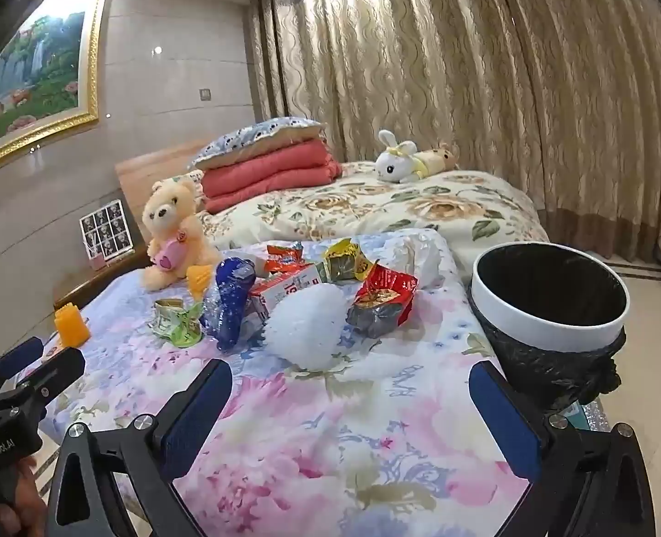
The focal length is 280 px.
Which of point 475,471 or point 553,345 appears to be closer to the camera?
point 475,471

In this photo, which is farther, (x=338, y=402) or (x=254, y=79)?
(x=254, y=79)

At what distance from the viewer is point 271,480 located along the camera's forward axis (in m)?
0.146

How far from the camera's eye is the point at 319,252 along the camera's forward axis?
0.517 meters

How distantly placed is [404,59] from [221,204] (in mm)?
1324

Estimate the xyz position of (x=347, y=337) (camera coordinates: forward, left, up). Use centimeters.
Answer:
(28.1, -1.7, -7.0)

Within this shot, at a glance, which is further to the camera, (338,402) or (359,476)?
(338,402)

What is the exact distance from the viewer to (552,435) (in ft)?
0.155

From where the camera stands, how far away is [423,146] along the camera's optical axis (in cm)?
150.7

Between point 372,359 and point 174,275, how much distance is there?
0.469 meters

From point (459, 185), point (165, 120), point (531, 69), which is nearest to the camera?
point (459, 185)

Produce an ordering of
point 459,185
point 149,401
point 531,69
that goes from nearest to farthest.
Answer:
point 149,401
point 459,185
point 531,69

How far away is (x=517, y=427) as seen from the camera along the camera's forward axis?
5.9cm

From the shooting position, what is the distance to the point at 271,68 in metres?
1.666

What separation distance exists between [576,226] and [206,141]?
2.330 m

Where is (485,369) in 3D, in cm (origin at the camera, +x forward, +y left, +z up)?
(8.6, -5.6, -3.6)

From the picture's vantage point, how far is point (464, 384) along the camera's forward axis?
0.189 metres

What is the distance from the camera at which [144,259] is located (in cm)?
99.6

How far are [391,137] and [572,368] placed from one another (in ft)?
3.108

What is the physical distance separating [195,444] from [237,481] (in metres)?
0.123

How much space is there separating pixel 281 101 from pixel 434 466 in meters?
2.135

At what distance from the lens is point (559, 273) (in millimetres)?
297

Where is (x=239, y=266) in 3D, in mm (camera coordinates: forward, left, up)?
(315, 105, 2)
